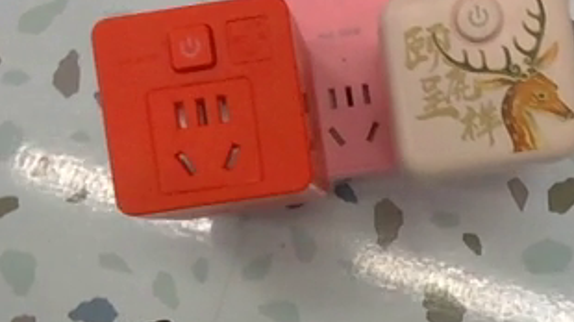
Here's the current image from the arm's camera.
The physical width of the red cube-shaped socket adapter at (212, 130) comes out to 0.061 metres.
